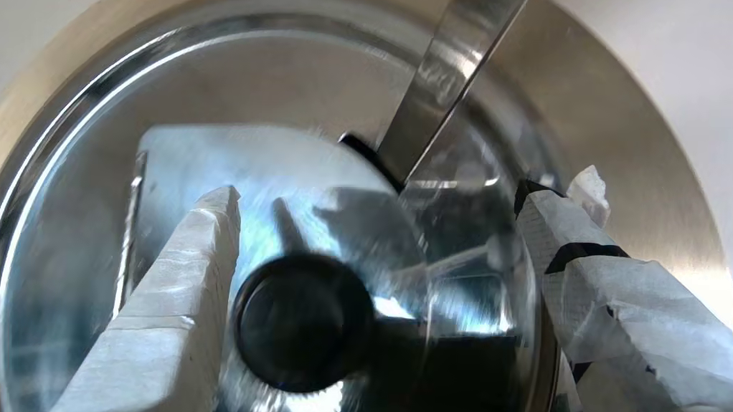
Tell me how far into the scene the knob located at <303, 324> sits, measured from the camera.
I'd estimate 9.7 centimetres.
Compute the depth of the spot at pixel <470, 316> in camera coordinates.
I'd say 10.1 centimetres.
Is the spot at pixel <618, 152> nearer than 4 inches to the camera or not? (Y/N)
N
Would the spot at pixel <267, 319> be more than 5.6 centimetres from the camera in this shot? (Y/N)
Y
